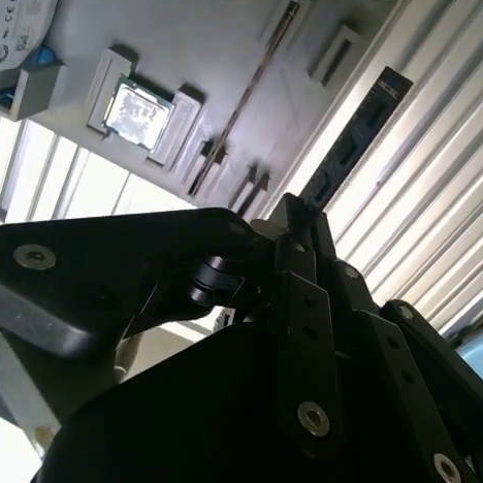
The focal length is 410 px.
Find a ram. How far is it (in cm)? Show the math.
Pixel: (357, 137)
Edge pixels: (309, 204), (399, 75)
Span in pixels = √((399 - 309)² + (204 - 75)²) = 157 px
Physical span ≈ 5.2 cm
Depth = focal length × physical span / span in pixels = 410 × 5.2 / 157 = 13.6 cm
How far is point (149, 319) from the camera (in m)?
0.095
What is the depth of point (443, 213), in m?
0.316
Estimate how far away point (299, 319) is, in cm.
8.4
